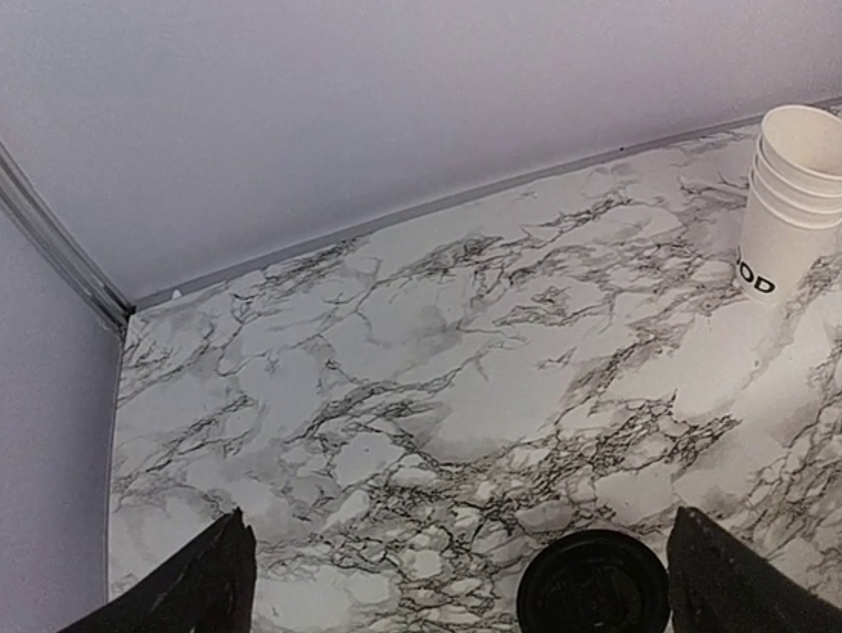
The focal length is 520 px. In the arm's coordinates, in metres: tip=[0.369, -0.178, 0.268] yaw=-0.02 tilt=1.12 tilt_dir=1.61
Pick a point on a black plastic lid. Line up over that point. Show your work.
Black plastic lid: at (596, 583)
Going straight down, the gripper lands at: (513, 605)
Gap right in the picture: about 0.051 m
Gap up in the picture: about 0.010 m
Picture right, in the arm's axes = (cos(yaw), sin(yaw)) = (cos(-0.02), sin(-0.02)) = (1.000, -0.020)
Picture up, in the arm's axes = (-sin(yaw), cos(yaw)) = (0.020, 1.000)
Move = gap right * picture right + gap up * picture up = 0.051 * (1.000, -0.020) + 0.010 * (0.020, 1.000) = (0.051, 0.009) m
Goal = tip + move = (0.369, -0.178) + (0.051, 0.009) = (0.420, -0.169) m
Distance to move = sqrt(0.051^2 + 0.009^2) = 0.052 m
Lined up before moving (within 0.02 m)? 0.052 >= 0.02, so no
